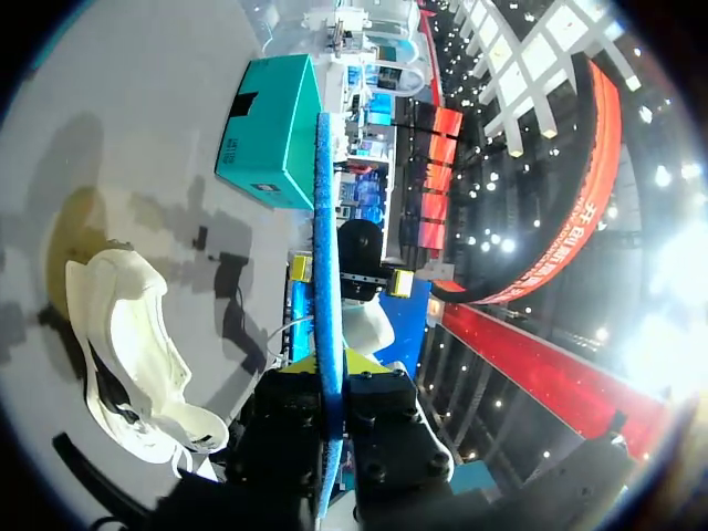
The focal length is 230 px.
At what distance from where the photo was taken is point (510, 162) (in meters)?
4.440

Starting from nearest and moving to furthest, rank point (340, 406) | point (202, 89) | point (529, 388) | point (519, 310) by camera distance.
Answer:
point (340, 406) < point (202, 89) < point (529, 388) < point (519, 310)

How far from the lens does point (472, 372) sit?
5.166m

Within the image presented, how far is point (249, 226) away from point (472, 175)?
284.60 inches

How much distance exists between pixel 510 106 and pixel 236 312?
655.5cm

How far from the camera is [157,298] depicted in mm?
163

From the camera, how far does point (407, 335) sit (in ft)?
7.857

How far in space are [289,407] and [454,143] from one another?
8.021 metres

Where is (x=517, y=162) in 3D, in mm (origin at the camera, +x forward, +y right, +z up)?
(4218, 4204, 2536)

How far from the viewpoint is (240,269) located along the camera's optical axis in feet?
1.790

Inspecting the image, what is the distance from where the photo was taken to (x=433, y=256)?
6889 millimetres

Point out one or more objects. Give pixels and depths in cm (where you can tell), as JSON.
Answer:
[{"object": "sneaker", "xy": [126, 343]}, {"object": "insole", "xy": [326, 254], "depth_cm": 8.2}]

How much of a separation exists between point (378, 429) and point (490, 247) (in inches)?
247.96

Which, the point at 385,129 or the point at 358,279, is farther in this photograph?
the point at 385,129

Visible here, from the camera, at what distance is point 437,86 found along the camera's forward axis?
18.383ft

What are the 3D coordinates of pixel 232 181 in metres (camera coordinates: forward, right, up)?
(0.424, -0.236, 0.172)

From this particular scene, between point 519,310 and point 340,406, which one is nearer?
point 340,406

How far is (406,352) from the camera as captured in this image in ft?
7.815
